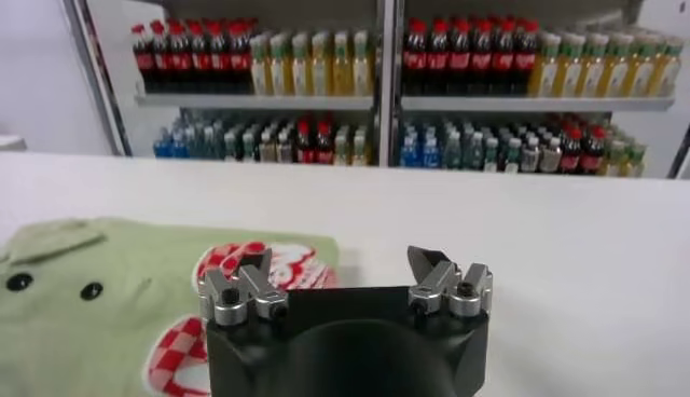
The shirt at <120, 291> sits 30 cm from the camera.
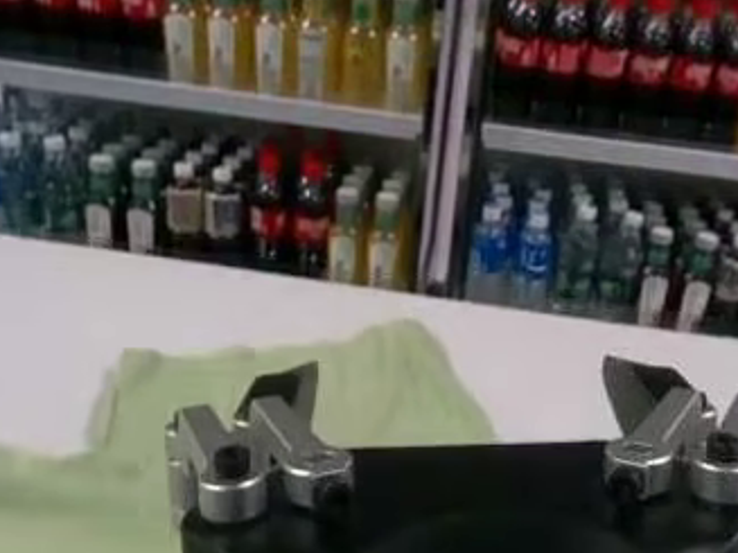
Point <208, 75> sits 127 cm from the camera.
